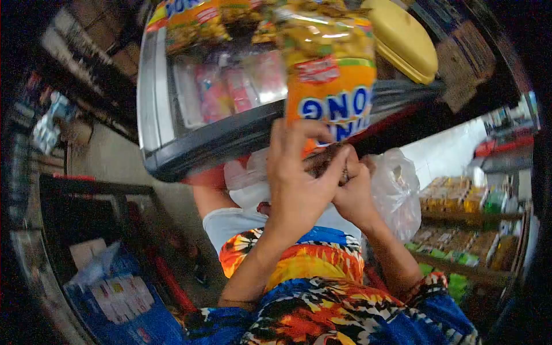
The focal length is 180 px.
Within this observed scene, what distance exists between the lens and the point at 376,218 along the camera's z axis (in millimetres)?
215

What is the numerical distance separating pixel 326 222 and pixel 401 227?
0.278 meters

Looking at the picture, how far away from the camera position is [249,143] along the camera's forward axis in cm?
19.0

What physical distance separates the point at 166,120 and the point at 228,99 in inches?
6.80

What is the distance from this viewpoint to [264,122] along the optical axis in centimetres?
18.5

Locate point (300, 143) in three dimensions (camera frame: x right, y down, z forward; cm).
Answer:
(2.0, -2.6, 14.5)

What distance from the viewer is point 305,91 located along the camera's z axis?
0.418 feet

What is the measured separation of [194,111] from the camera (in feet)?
0.921

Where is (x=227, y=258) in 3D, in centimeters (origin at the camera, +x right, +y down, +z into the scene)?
(-12.4, 21.4, 40.8)

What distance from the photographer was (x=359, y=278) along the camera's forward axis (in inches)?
13.50

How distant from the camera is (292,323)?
0.151m

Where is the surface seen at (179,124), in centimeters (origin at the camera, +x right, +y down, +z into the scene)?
(-13.6, -7.2, 21.7)

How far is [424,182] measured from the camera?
120.7cm

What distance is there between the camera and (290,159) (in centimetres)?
14.7
